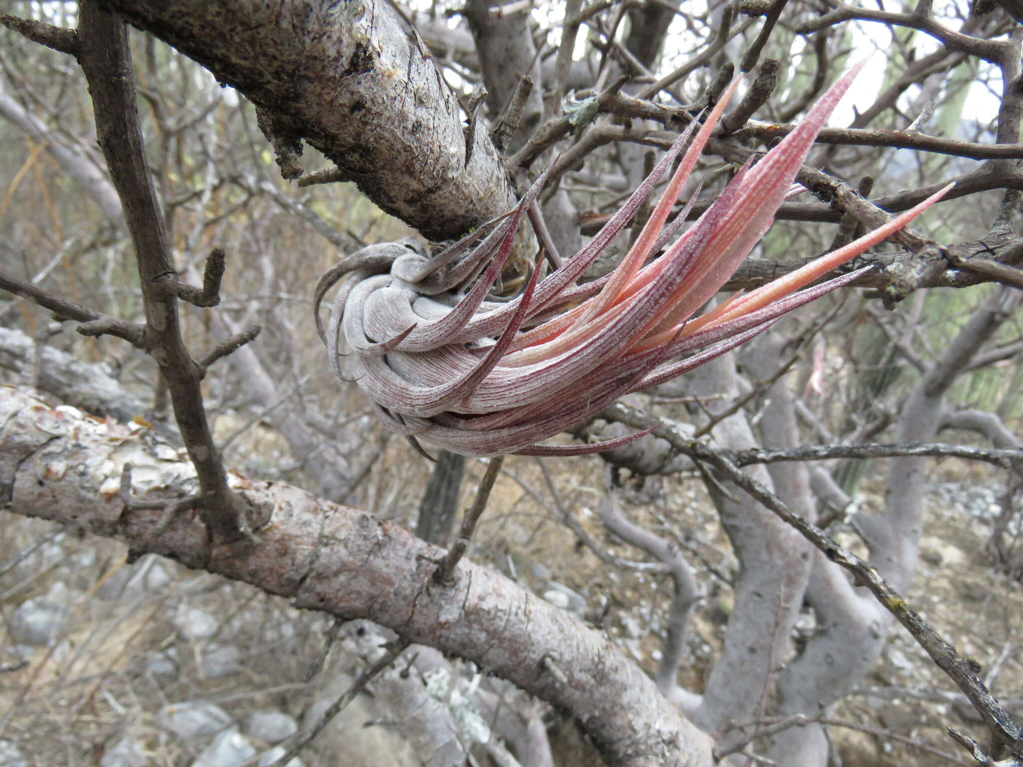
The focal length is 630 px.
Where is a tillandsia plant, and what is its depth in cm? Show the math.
Pixel: (569, 323)
Edges: (359, 385), (942, 190)
Apparent size = √((942 − 359)² + (385 − 190)²) = 615 px
Physical size ≈ 20.0 cm
Depth = focal length × physical size ÷ apparent size = 630 × 20.0 ÷ 615 = 20.5 cm
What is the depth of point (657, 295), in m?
0.18
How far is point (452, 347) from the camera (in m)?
0.23
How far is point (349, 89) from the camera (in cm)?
20.8
